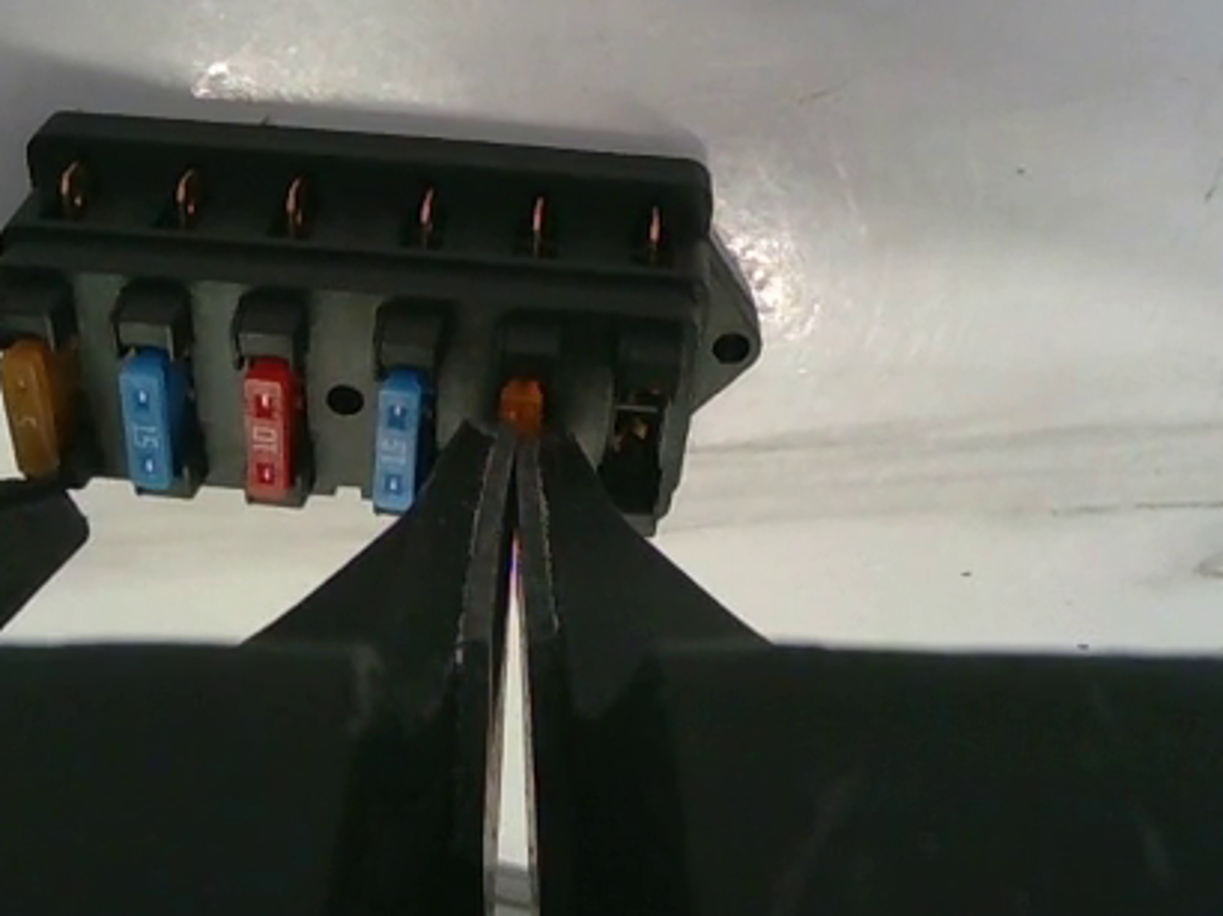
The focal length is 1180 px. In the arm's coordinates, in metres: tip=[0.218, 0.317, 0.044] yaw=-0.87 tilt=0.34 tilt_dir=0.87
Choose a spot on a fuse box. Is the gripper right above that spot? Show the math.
Fuse box: at (266, 311)
Going straight down, the gripper lands at: (498, 407)
Error right in the image ≈ -0.029 m
Error up in the image ≈ 0.015 m
Image right, in the arm's axes = (cos(yaw), sin(yaw)) = (cos(-0.87), sin(-0.87)) = (0.645, -0.764)
Image up, in the arm's axes = (-sin(yaw), cos(yaw)) = (0.764, 0.645)
Move = error right × image right + error up × image up = -0.029 × (0.645, -0.764) + 0.015 × (0.764, 0.645) = (-0.007, 0.032) m
Goal = tip + move = (0.218, 0.317) + (-0.007, 0.032) = (0.211, 0.349) m
Distance to move = √((-0.007)² + 0.032²) = 0.033 m
Lined up (within 0.02 m)? 0.033 ≥ 0.02, so no
